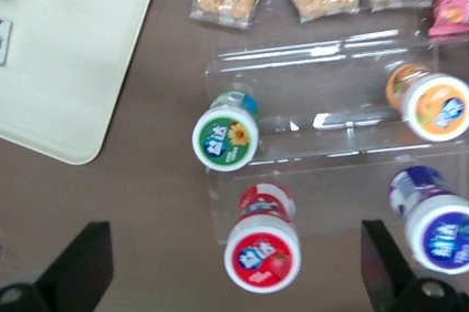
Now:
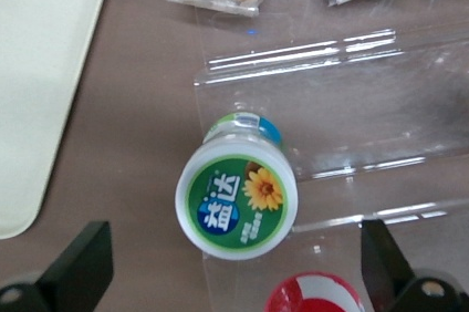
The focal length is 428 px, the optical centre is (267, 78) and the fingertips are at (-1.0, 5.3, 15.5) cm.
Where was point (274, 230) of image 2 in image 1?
[244, 156]
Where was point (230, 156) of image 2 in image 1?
[222, 116]
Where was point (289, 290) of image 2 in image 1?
[251, 190]
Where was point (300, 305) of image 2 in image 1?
[255, 195]
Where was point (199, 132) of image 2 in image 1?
[208, 101]
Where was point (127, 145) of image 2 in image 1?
[160, 107]
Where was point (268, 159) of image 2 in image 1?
[242, 119]
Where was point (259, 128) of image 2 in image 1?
[242, 102]
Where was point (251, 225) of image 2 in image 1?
[231, 153]
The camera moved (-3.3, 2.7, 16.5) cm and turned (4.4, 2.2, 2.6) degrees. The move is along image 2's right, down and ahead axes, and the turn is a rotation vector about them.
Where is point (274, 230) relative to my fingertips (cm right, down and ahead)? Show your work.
Same point in image 1: (244, 156)
Lens distortion: small
Corrected for the turn = (244, 156) rotated by (-4.4, -2.2, -2.6) degrees = (231, 192)
Disparity in x = 231 − 274 = -43 px
Pixels from centre = 231 − 267 = -36 px
Depth = (focal length × move right − pixels from centre × move ahead) / disparity = (428 × (-3.3) − (-36) × 16.5) / (-43) = (-1412.4 − (-594)) / (-43) = -818.4 / (-43) = 19.0 cm
Right of the camera = (x − centre x) × depth / focal length = (274 − 267) × 19.0 / 428 = 0.3 cm
Down from the camera = (y − centre y) × depth / focal length = (230 − 78) × 19.0 / 428 = 6.7 cm
From the fingertips = (right, down, depth) − fingertips = (0.3, 6.7, 19.0) − (-1.0, 5.3, 15.5) = (1.3, 1.4, 3.5) cm
Between the fingers? no
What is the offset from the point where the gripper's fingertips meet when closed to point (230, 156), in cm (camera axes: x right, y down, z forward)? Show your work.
Same point in image 1: (222, 116)
Lens distortion: small
Corrected for the turn = (222, 116) rotated by (-4.4, -2.2, -2.6) degrees = (207, 152)
Disparity in x = 207 − 230 = -23 px
Pixels from centre = 207 − 267 = -60 px
Depth = (focal length × move right − pixels from centre × move ahead) / disparity = (428 × (-3.3) − (-60) × 16.5) / (-23) = (-1412.4 − (-990)) / (-23) = -422.4 / (-23) = 18.4 cm
Right of the camera = (x − centre x) × depth / focal length = (230 − 267) × 18.4 / 428 = -1.6 cm
Down from the camera = (y − centre y) × depth / focal length = (156 − 78) × 18.4 / 428 = 3.4 cm
From the fingertips = (right, down, depth) − fingertips = (-1.6, 3.4, 18.4) − (-1.0, 5.3, 15.5) = (-0.6, -1.9, 2.9) cm
Between the fingers? no
